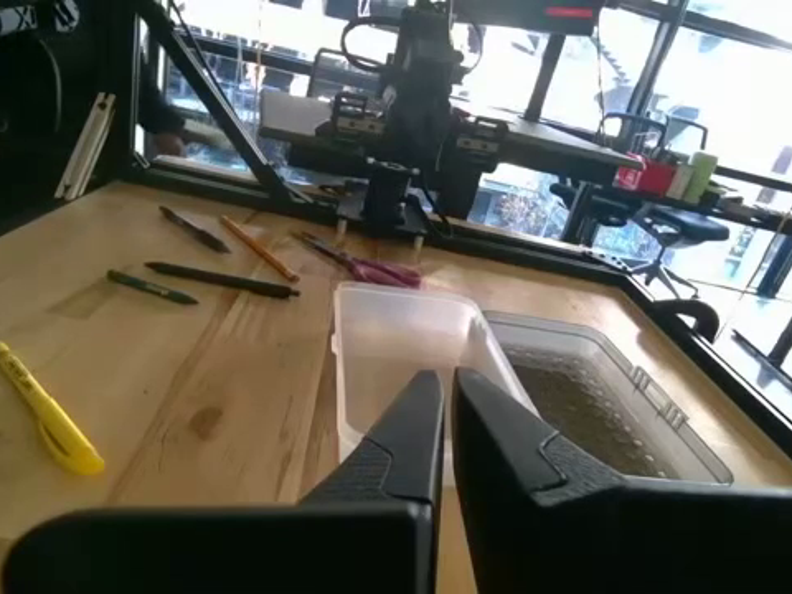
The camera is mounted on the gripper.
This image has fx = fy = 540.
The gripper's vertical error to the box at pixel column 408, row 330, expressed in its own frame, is 0.149 metres down.
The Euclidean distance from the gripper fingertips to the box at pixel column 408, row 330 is 0.397 metres.
